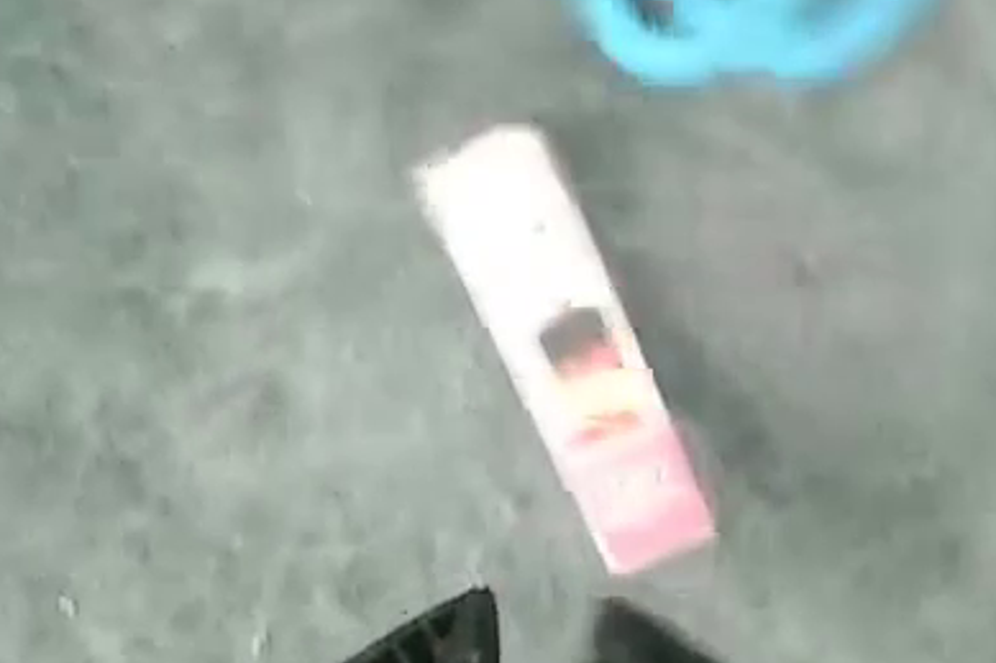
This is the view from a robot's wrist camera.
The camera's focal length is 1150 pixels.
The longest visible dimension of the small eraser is 7 cm.
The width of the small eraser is 2 cm.
